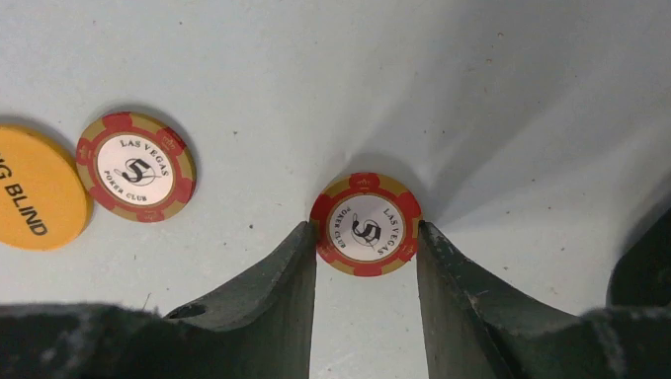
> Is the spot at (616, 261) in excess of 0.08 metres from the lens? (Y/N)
Y
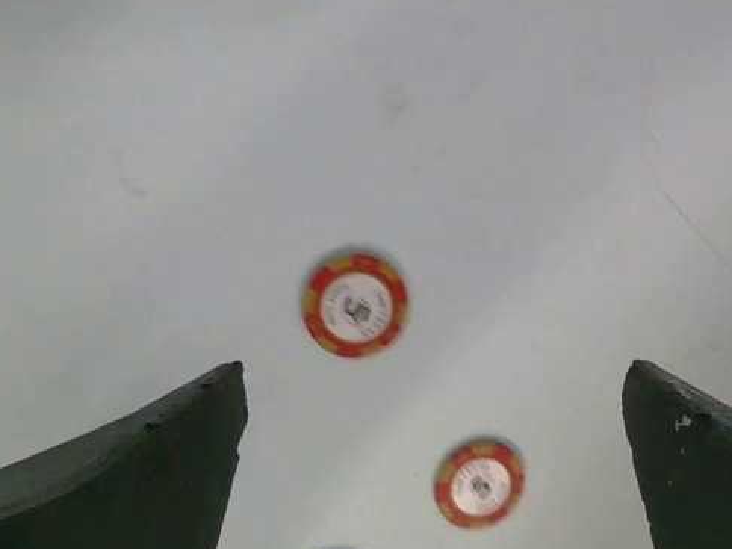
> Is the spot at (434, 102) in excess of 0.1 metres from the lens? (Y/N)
Y
